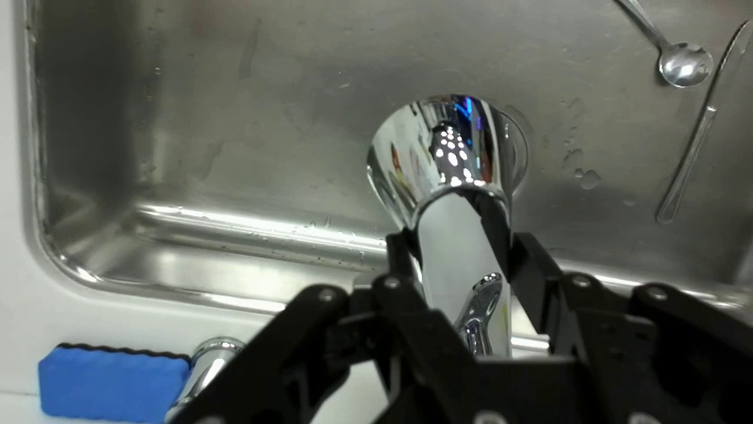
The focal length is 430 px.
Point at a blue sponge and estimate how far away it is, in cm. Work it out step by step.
Pixel: (112, 383)
Edge pixels: (38, 378), (182, 389)
Size in pixels = sqrt((182 - 38)**2 + (389 - 378)**2) = 144 px
Real size ~ 11.0 cm
Depth = focal length * real size / size in pixels = 430 * 11.0 / 144 = 32.8 cm
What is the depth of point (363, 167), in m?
0.464
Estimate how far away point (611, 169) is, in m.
0.477
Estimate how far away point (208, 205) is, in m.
0.464
